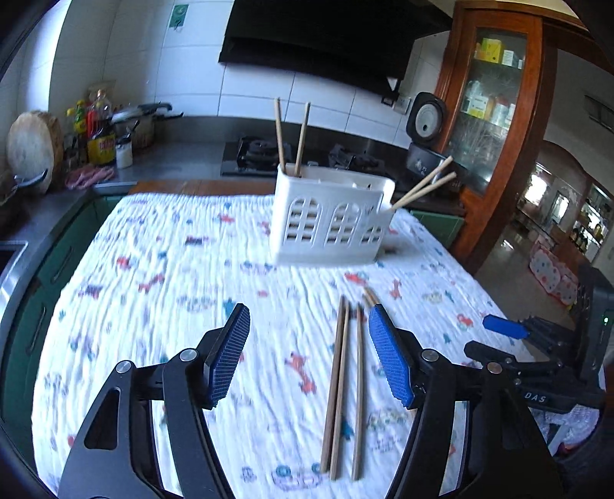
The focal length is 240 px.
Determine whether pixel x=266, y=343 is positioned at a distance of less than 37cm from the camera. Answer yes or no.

yes

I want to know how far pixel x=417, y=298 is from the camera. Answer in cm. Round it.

37cm

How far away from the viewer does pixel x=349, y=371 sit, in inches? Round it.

10in

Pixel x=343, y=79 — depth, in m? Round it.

0.91m

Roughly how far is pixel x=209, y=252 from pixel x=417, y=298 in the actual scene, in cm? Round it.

35cm

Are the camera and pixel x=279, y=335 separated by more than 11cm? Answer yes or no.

yes

